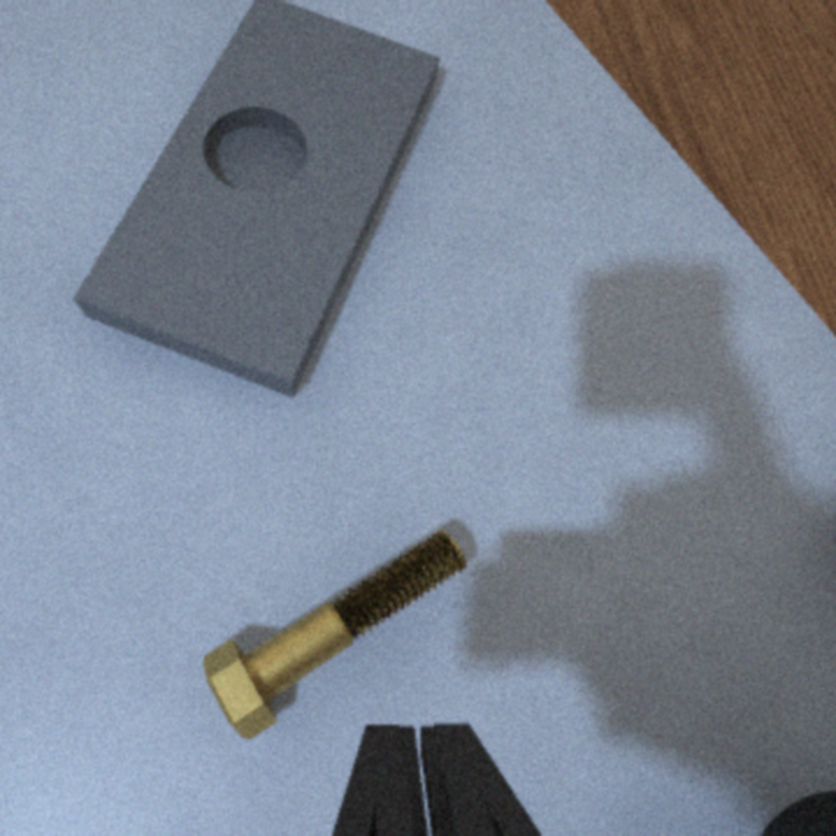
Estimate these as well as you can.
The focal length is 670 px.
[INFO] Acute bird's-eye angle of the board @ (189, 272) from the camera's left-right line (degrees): 70°
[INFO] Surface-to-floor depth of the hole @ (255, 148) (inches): 0.3 inches
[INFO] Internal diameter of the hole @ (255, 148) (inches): 1.2 inches
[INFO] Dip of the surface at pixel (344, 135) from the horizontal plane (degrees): 0°
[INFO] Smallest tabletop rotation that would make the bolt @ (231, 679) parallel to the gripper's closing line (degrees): 32°
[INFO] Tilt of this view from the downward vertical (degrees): 21°
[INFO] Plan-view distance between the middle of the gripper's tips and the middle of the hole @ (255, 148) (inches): 6.1 inches
